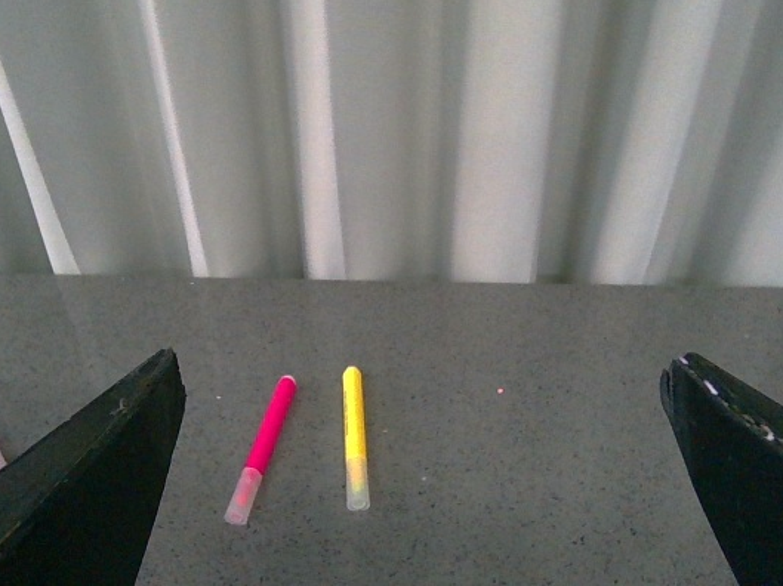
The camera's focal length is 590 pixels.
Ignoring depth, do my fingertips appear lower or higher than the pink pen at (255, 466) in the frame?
The fingertips are higher in the frame.

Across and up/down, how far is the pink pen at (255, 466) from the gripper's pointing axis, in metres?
Move 0.089 metres left and 0.287 metres down.

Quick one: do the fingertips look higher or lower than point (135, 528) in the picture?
In the picture, the fingertips appear higher than point (135, 528).

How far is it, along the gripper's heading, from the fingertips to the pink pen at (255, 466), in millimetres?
Something like 209 millimetres.

